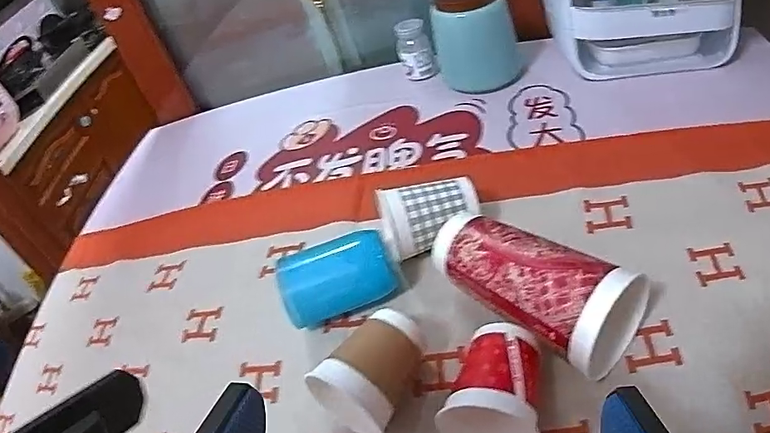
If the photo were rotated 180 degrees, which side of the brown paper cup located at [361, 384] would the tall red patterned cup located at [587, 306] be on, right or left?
left

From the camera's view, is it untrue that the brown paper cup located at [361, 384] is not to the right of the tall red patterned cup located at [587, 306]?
no

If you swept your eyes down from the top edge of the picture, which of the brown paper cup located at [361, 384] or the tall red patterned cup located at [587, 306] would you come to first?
the tall red patterned cup

